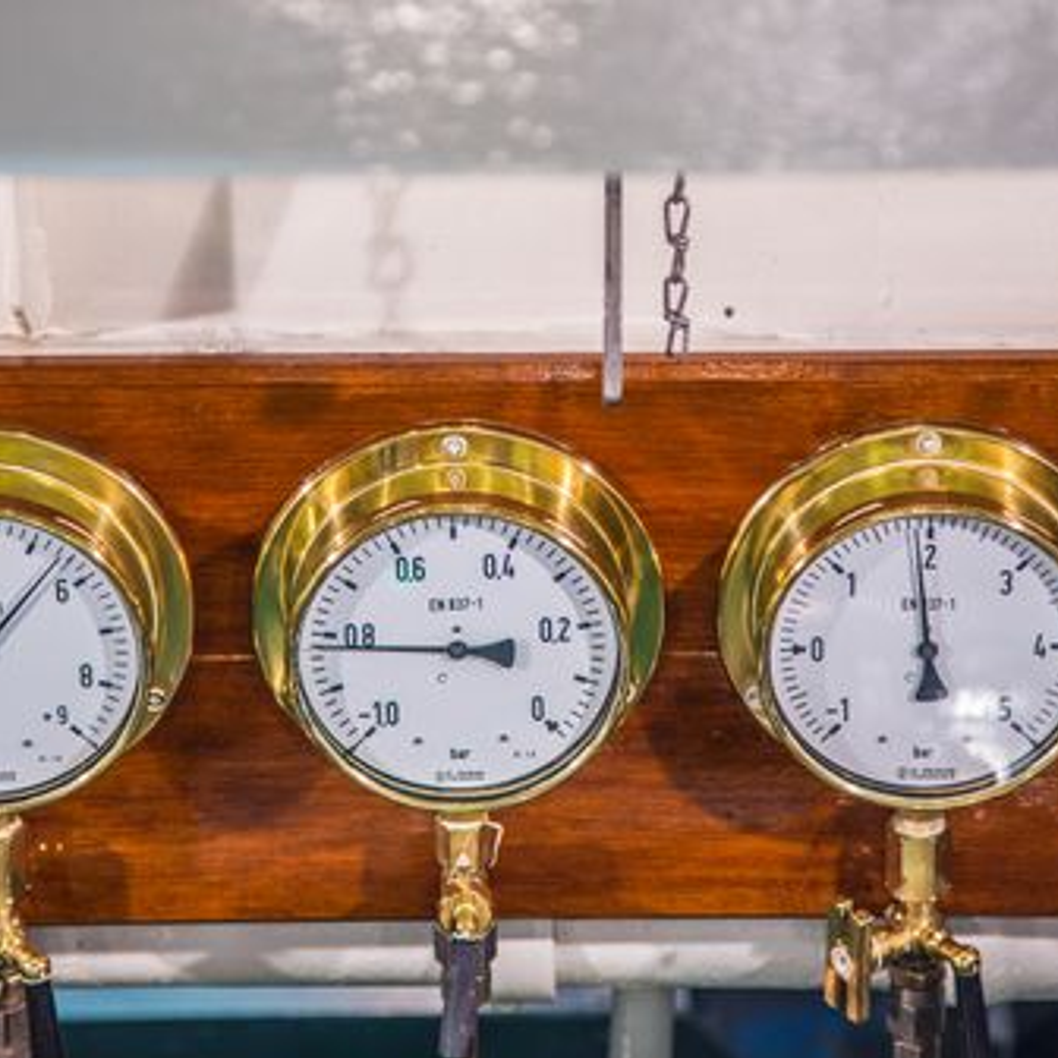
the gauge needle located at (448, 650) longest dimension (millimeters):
62
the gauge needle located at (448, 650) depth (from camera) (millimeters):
1010
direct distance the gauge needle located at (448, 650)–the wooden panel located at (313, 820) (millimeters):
85
